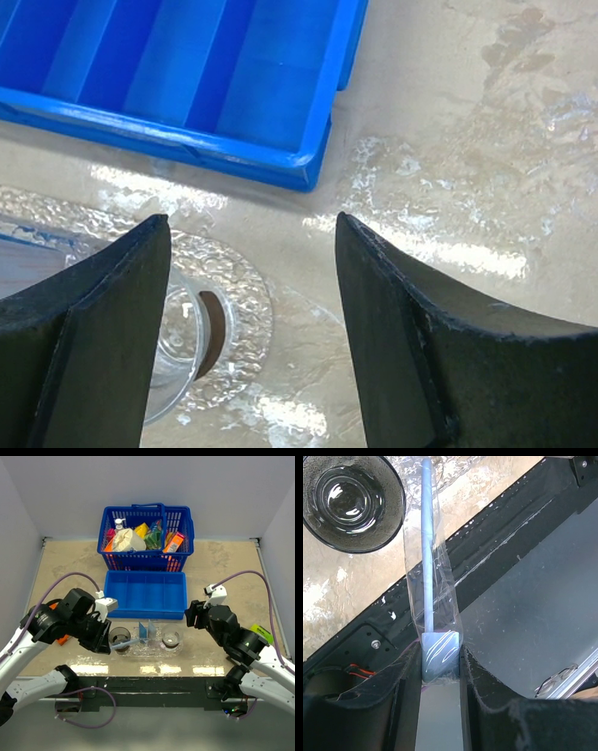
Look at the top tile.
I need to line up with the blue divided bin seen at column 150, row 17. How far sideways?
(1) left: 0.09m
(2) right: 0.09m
(1)
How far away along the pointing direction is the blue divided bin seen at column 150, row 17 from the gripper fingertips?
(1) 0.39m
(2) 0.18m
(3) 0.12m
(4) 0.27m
(4)
